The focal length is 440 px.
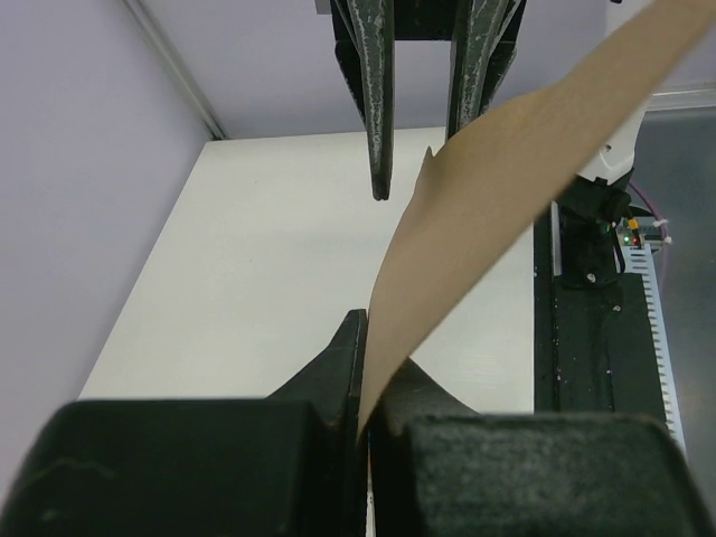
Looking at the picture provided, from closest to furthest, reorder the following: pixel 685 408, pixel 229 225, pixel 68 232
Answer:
pixel 685 408 → pixel 68 232 → pixel 229 225

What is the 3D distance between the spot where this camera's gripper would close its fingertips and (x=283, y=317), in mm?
570

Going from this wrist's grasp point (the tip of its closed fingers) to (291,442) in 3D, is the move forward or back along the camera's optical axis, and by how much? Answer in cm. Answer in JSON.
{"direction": "back", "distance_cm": 11.5}

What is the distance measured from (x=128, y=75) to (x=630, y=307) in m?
0.919

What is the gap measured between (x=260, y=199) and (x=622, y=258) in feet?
2.075

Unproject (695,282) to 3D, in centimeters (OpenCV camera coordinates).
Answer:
(44.0, 1.8, 57.3)

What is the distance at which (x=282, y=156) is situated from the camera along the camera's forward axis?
918 millimetres

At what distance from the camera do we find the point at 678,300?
566 millimetres

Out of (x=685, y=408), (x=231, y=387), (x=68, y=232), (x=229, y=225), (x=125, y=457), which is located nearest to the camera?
(x=125, y=457)

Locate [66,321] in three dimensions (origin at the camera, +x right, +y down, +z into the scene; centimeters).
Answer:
(-48.1, 8.5, 70.0)

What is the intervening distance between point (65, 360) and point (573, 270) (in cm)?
79.8

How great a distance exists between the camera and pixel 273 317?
706mm

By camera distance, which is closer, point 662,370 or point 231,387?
point 662,370

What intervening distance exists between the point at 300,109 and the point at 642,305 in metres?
0.747

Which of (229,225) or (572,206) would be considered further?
(229,225)

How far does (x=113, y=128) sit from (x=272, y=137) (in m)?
0.312

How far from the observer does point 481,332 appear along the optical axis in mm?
610

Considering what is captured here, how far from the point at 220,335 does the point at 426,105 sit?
59.0cm

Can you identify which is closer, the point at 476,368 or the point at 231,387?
the point at 476,368

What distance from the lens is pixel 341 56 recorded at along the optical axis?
0.170 metres

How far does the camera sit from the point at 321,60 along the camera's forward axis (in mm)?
844

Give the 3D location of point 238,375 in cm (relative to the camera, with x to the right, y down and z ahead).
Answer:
(-19.0, 16.2, 66.4)

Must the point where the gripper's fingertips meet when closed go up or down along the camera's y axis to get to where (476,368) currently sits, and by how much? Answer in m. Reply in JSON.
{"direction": "down", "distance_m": 0.114}

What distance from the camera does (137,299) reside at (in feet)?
2.611

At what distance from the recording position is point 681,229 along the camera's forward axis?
0.617 meters

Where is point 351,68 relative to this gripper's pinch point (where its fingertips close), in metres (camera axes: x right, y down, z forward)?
(-0.005, -0.096, 0.018)

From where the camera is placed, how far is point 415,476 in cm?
3.6
